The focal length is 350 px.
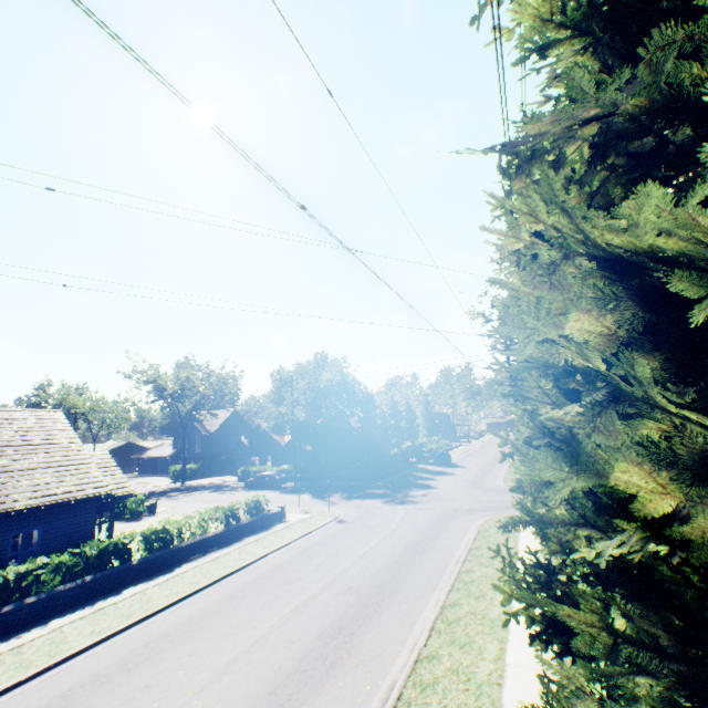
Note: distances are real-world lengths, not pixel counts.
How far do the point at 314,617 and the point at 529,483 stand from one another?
11.5m

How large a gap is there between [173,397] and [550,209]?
6063 centimetres

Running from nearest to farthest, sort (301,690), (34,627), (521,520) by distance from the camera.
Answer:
(521,520) < (301,690) < (34,627)

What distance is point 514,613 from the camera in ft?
19.5

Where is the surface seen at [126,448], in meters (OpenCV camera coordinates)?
(-51.29, 21.34, 79.88)

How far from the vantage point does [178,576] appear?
48.2 ft

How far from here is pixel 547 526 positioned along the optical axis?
6.62 feet

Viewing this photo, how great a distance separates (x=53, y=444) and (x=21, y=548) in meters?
5.46

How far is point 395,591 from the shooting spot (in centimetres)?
1220

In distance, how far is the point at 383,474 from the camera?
1545 inches

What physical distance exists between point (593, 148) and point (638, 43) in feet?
1.68

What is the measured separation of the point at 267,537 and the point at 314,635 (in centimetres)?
1058

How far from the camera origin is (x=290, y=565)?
15.3 m

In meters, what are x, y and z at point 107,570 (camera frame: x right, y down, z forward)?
(-9.69, 8.51, 13.94)

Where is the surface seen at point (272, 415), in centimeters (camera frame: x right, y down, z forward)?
(-973, 735, 4238)

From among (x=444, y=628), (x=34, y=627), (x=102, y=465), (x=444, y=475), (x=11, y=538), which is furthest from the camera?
(x=444, y=475)

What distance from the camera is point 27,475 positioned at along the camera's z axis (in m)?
15.4

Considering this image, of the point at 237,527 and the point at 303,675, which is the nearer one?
the point at 303,675

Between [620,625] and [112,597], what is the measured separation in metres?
16.1

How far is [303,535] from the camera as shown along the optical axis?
19516 mm

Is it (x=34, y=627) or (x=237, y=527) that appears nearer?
(x=34, y=627)

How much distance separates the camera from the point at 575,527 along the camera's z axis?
6.63 feet

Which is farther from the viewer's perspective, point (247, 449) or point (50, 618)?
point (247, 449)
